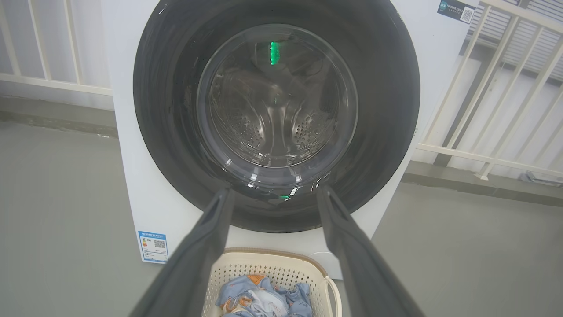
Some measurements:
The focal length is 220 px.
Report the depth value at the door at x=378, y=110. roughly 35.6 centimeters
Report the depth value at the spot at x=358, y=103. roughly 36.5 centimeters
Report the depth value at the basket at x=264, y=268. roughly 52.4 centimeters
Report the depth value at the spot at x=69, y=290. roughly 47.5 centimeters
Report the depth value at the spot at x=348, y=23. roughly 30.1 centimeters
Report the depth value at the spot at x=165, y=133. roughly 37.4 centimeters
